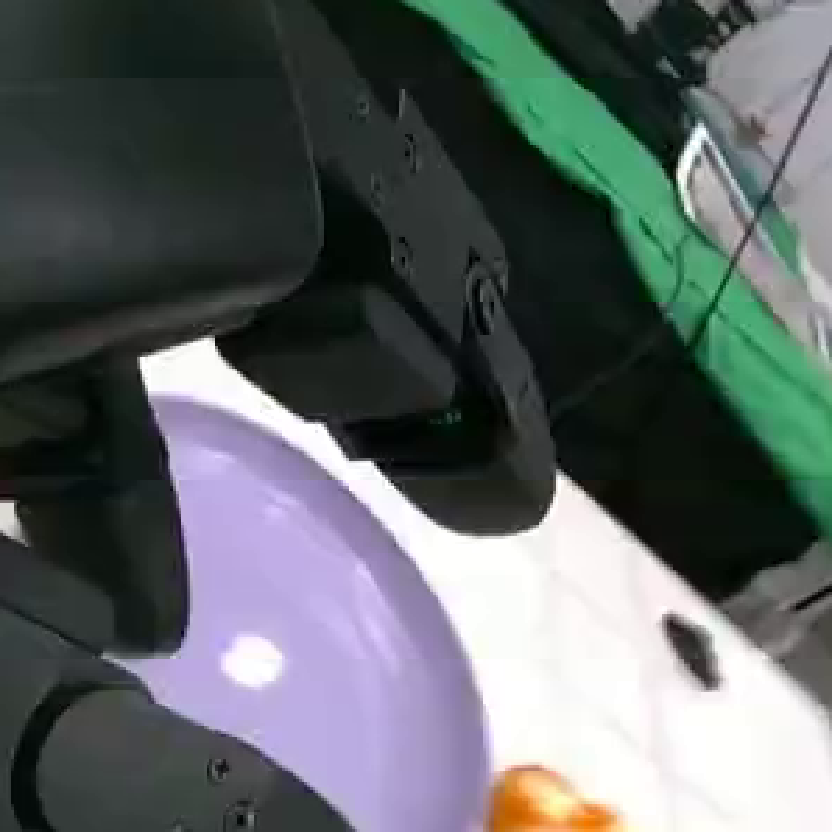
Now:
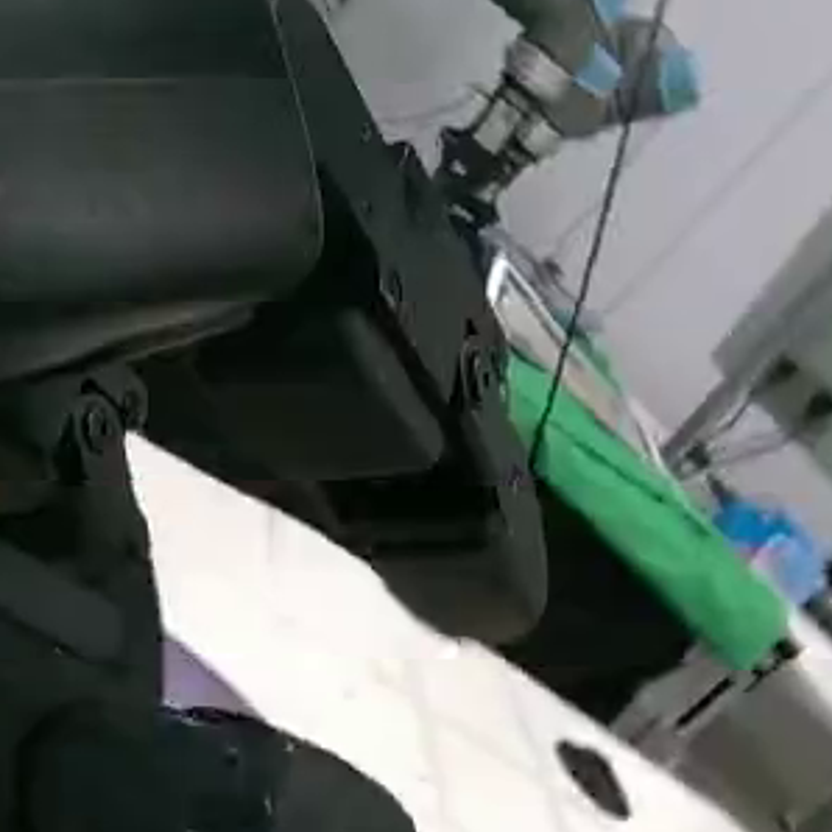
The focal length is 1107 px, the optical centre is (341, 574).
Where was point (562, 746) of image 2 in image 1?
[668, 620]
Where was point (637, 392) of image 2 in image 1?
[825, 270]
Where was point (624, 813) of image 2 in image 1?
[711, 684]
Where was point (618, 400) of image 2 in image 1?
[796, 283]
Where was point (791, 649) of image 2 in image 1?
out of view
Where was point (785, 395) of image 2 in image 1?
out of view
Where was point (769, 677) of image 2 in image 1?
out of view
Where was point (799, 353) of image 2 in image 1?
out of view
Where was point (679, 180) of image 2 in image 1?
out of view
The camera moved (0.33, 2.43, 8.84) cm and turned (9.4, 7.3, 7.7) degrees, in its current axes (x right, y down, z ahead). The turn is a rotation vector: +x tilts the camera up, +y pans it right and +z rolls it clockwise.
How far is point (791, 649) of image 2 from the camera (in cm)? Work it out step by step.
Same point in image 1: out of view, so can't triangulate
Depth ~ 97.4 cm
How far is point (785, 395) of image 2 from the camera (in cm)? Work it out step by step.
Same point in image 1: out of view, so can't triangulate
Depth ~ 141.1 cm
